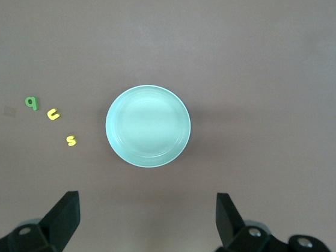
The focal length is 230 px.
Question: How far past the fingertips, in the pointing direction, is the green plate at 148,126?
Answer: around 15.9 in

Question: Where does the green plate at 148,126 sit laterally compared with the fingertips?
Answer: 1.0 in to the left

